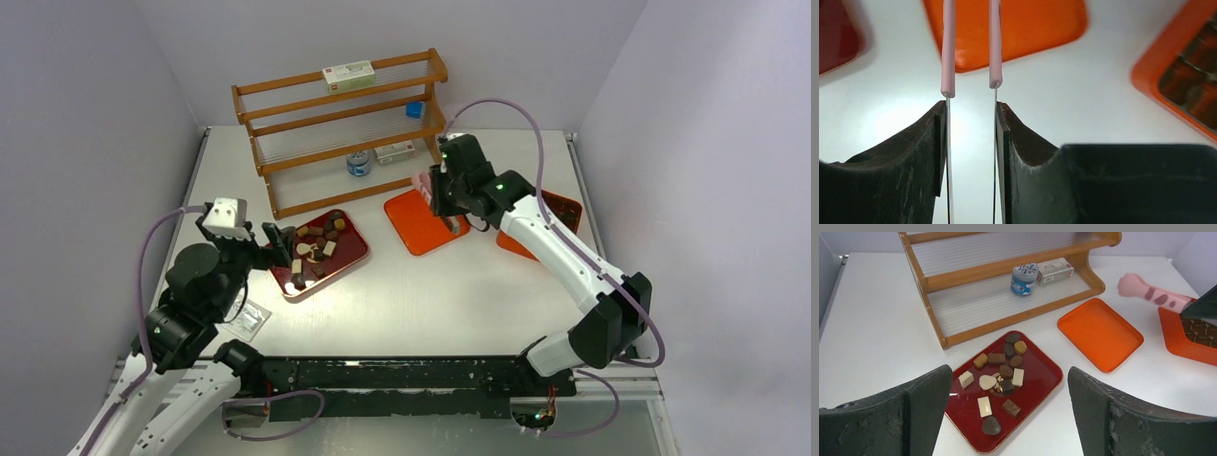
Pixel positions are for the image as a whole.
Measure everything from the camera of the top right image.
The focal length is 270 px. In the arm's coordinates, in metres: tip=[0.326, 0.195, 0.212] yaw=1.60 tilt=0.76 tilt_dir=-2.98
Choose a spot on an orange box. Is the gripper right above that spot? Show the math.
Orange box: at (1209, 81)
Where the gripper would land: (999, 69)
Offset right in the image ≈ 0.221 m
Offset up in the image ≈ -0.006 m
Image right, in the arm's axes = (cos(yaw), sin(yaw)) = (cos(1.60), sin(1.60)) = (-0.029, 1.000)
Image up, in the arm's axes = (-sin(yaw), cos(yaw)) = (-1.000, -0.029)
Move = offset right × image right + offset up × image up = 0.221 × (-0.029, 1.000) + (-0.006) × (-1.000, -0.029) = (0.000, 0.221) m
Target = tip + move = (0.326, 0.195) + (0.000, 0.221) = (0.326, 0.416) m
Distance to move = √(0.000² + 0.221²) = 0.221 m
Lined up (within 0.02 m)? 0.221 ≥ 0.02, so no
